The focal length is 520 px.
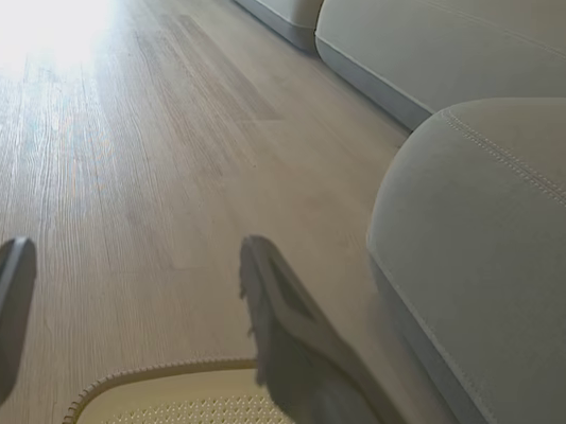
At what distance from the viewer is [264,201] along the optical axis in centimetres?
108.6

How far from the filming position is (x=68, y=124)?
1.220 metres

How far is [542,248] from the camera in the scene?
1.801 ft

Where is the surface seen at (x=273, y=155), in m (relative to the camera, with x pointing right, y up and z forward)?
(-0.026, 0.135, 1.260)

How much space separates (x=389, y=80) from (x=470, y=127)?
2.700 ft

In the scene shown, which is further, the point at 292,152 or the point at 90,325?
the point at 292,152

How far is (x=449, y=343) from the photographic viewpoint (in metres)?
0.654

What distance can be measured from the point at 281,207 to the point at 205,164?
0.694ft

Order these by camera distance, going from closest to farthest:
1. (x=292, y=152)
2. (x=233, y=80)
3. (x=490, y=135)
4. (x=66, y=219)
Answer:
(x=490, y=135), (x=66, y=219), (x=292, y=152), (x=233, y=80)

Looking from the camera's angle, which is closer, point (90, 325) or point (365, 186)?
point (90, 325)

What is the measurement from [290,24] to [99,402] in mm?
1671

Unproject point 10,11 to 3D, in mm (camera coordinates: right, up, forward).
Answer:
(-1121, 847, 1955)

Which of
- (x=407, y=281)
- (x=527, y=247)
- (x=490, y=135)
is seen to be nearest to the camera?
(x=527, y=247)

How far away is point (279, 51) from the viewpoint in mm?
1941

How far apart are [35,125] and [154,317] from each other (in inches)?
27.43

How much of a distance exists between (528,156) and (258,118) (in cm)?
89.5

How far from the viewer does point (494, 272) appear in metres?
0.592

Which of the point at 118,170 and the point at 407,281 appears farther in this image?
the point at 118,170

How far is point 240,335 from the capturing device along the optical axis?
0.773 meters

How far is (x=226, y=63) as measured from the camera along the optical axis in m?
1.762

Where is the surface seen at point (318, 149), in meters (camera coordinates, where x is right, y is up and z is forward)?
(0.079, 0.152, 1.318)

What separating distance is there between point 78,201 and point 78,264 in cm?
18.9

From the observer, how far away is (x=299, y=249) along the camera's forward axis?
0.973 metres
